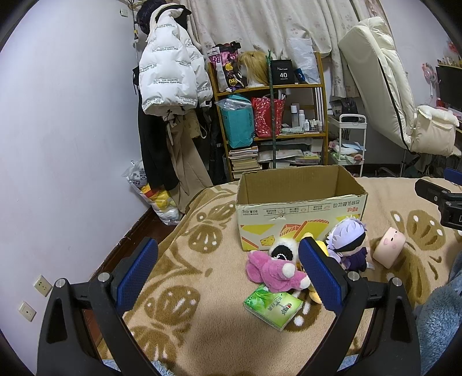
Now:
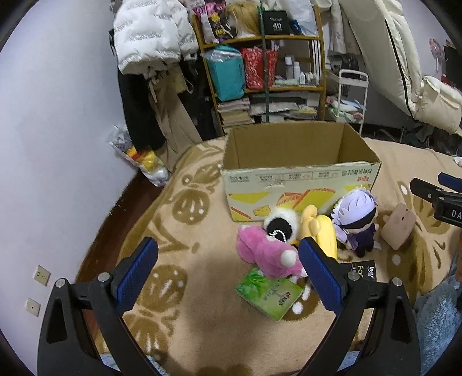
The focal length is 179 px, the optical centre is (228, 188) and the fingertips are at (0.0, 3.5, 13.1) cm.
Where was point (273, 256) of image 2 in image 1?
[277, 269]
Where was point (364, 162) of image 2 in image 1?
[352, 195]
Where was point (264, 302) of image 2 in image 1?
[268, 312]
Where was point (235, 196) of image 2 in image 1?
[246, 227]
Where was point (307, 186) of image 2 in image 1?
[304, 218]
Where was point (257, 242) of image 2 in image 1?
[263, 262]
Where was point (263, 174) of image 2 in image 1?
[269, 208]
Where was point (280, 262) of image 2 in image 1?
[282, 273]
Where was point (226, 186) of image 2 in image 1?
[239, 218]
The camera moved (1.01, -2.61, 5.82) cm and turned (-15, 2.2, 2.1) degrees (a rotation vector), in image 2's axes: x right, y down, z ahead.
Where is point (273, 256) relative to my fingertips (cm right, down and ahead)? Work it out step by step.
Match in image 1: (277, 269)
Lens distortion: too large to triangulate
Depth by eye ≈ 17.9 cm
Right of the camera ≈ 4.9 cm
Down from the camera ≈ 7.3 cm
Offset = (right, down, depth) - fingertips = (4.9, 7.3, 17.9) - (0.0, 3.5, 13.1) = (4.9, 3.8, 4.8) cm
Between the fingers? no
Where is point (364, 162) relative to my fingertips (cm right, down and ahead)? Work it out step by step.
Match in image 1: (352, 195)
Lens distortion: too large to triangulate
Depth by eye ≈ 19.5 cm
Right of the camera ≈ 19.2 cm
Down from the camera ≈ -3.6 cm
Offset = (right, down, depth) - fingertips = (19.2, -3.6, 19.5) - (0.0, 3.5, 13.1) = (19.2, -7.1, 6.4) cm
Between the fingers? no
